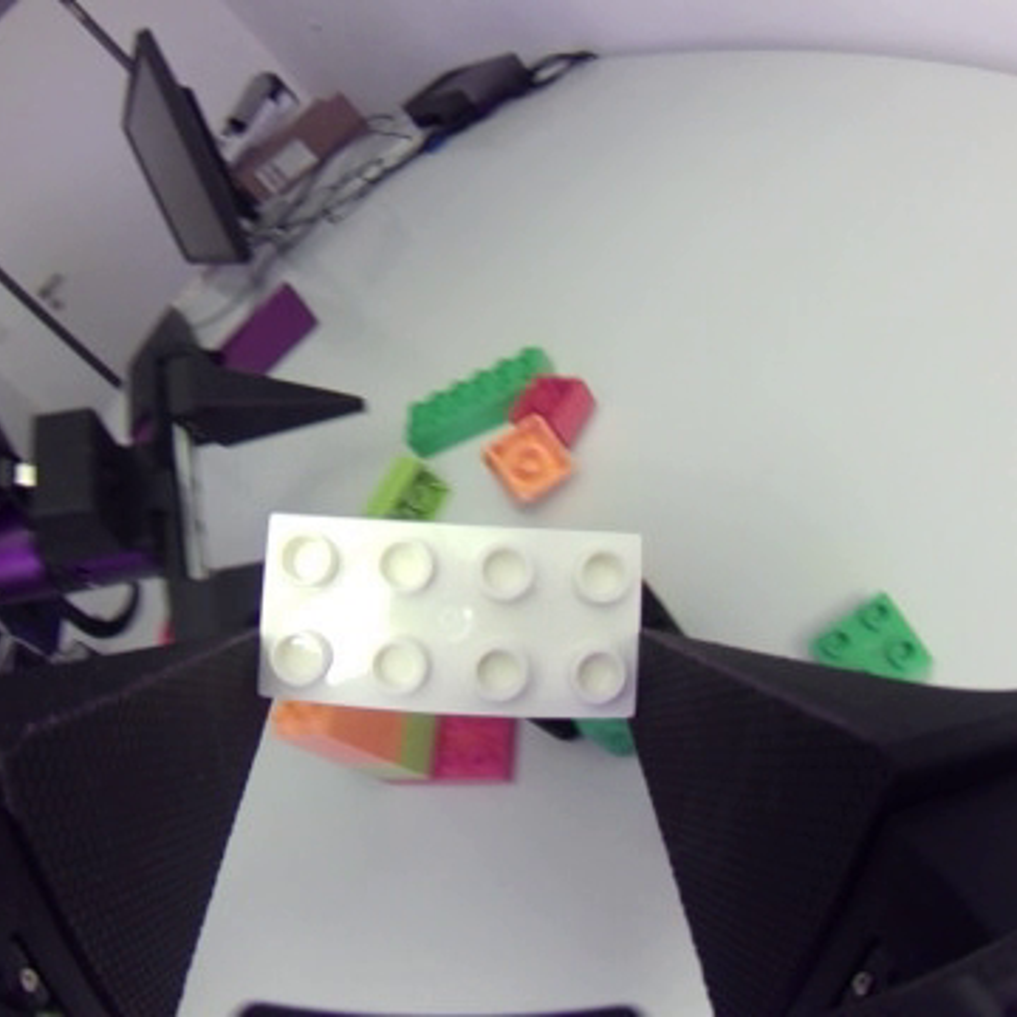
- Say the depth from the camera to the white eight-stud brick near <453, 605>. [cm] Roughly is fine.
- about 11 centimeters
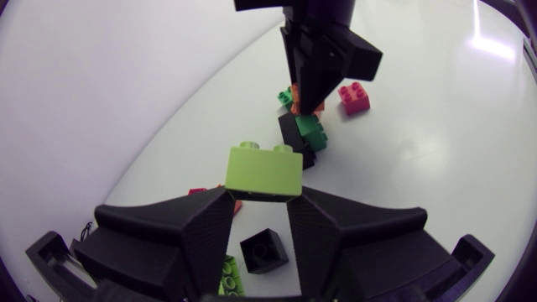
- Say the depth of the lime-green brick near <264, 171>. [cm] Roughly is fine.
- about 8 centimeters
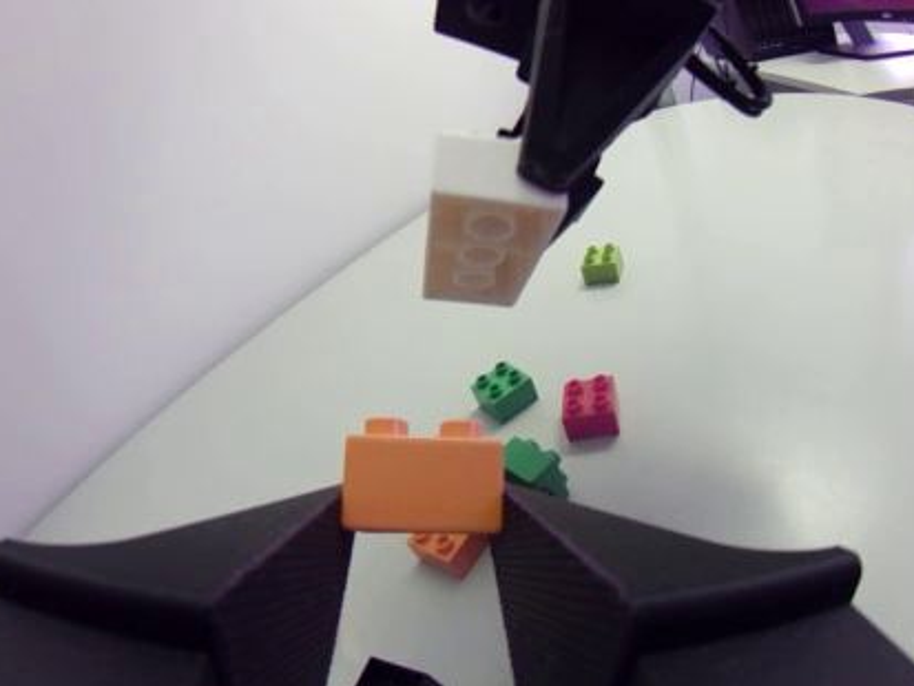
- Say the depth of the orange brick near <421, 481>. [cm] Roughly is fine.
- about 11 centimeters
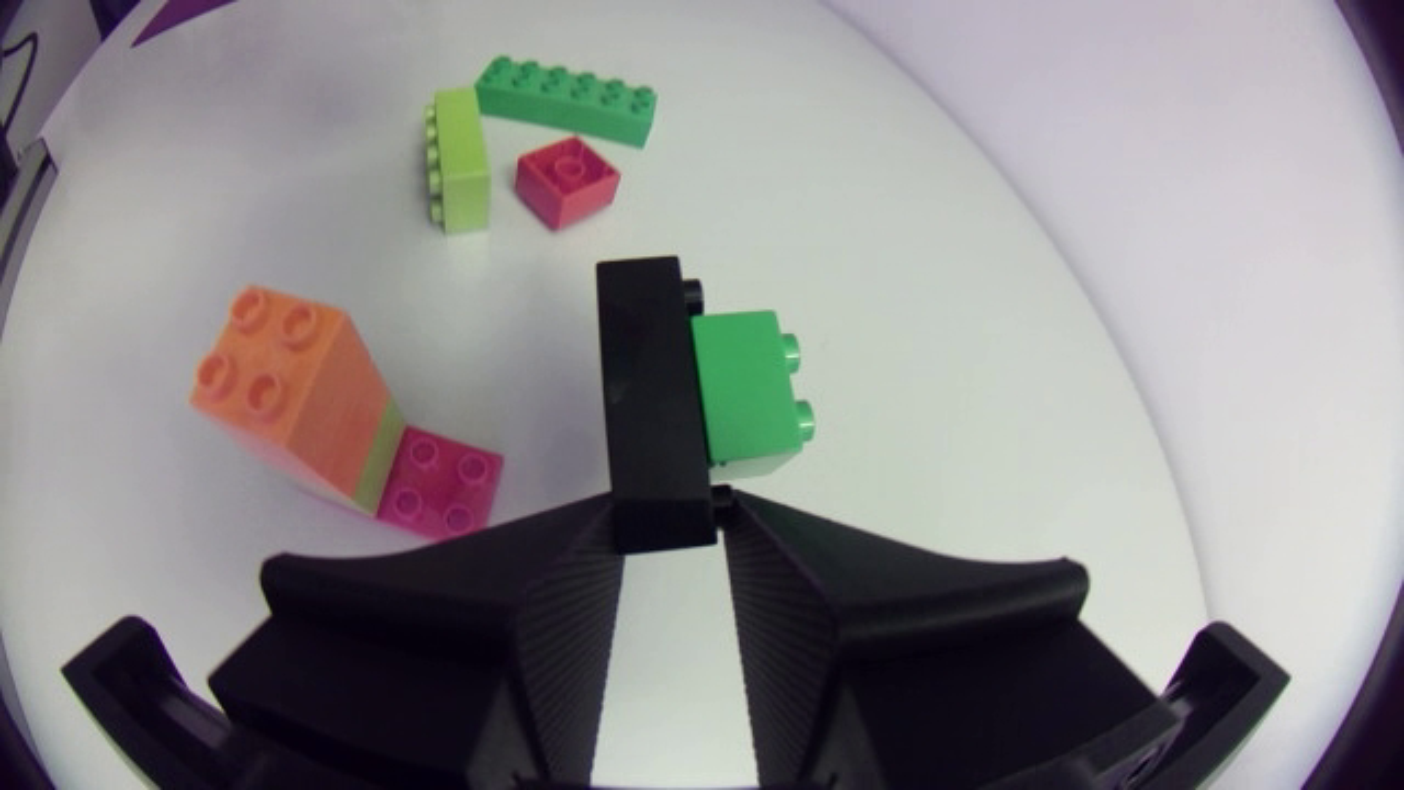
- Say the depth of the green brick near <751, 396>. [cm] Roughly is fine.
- about 12 centimeters
